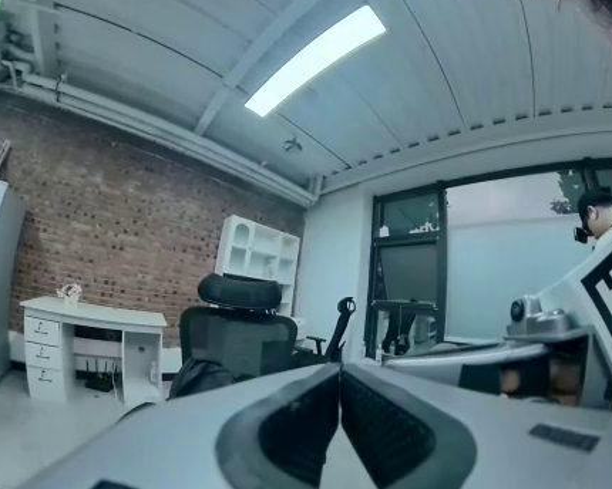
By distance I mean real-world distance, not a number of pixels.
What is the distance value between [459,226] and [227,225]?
8.447 feet

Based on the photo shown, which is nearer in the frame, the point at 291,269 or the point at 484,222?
the point at 484,222

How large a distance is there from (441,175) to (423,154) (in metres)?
0.337

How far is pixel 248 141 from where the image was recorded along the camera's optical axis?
251.9 cm

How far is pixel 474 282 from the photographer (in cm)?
171.5

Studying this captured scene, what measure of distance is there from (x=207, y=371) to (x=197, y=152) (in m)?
2.248

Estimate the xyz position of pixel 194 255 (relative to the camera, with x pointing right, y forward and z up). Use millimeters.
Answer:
(-1250, 2312, -106)

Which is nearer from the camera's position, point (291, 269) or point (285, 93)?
point (285, 93)

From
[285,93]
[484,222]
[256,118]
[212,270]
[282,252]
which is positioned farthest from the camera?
[282,252]

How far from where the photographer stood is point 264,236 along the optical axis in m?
2.671

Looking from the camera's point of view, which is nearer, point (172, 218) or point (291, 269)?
point (172, 218)

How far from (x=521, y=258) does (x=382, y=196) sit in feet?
6.022

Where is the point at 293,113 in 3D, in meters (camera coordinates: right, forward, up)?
(-0.147, 2.009, 1.322)

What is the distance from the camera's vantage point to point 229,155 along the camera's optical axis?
2255mm

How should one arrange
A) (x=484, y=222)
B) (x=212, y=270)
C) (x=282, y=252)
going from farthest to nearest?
(x=282, y=252)
(x=212, y=270)
(x=484, y=222)

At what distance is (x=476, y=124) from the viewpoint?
1558 millimetres

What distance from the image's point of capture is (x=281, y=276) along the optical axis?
9.037ft

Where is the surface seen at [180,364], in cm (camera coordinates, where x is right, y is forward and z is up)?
(-140.1, 199.9, -126.3)

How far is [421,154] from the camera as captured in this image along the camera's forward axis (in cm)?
205.0

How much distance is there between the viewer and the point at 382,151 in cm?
235.5

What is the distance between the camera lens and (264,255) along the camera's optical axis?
265.1cm

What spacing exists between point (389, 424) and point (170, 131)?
2558mm

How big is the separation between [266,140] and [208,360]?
2.410 meters
